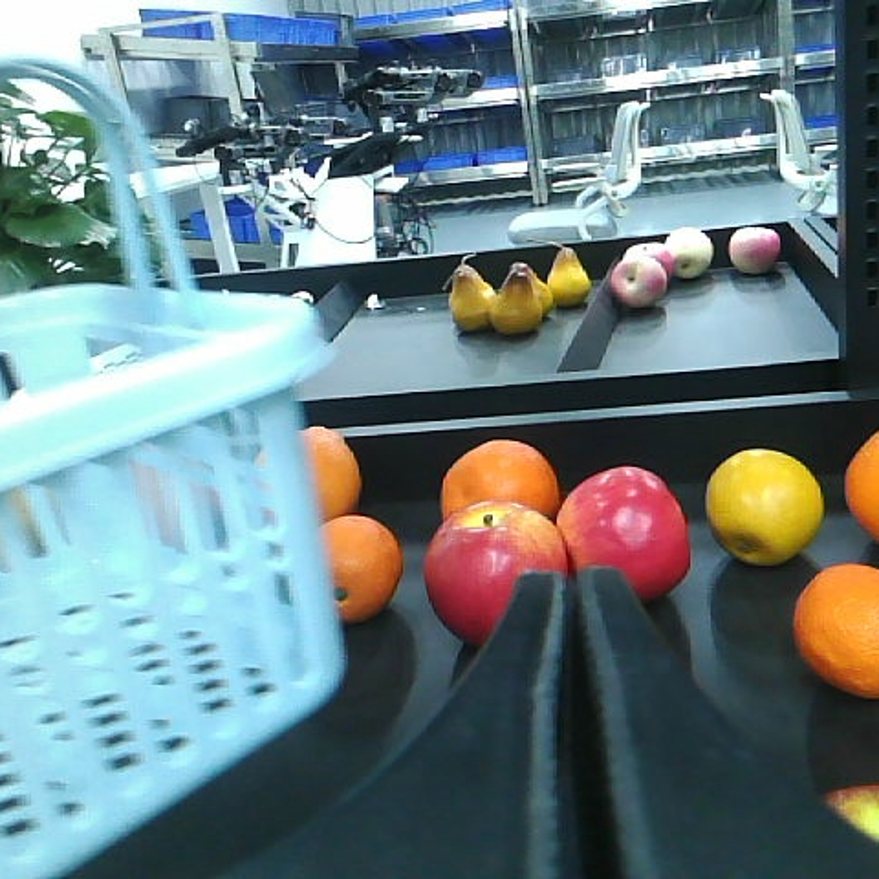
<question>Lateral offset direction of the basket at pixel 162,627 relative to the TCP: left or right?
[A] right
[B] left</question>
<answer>B</answer>
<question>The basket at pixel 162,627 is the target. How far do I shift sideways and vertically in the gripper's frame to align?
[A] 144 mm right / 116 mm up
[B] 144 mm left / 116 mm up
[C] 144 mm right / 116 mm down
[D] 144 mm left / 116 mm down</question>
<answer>D</answer>
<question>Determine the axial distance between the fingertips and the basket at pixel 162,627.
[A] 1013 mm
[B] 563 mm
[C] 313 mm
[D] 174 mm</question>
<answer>D</answer>
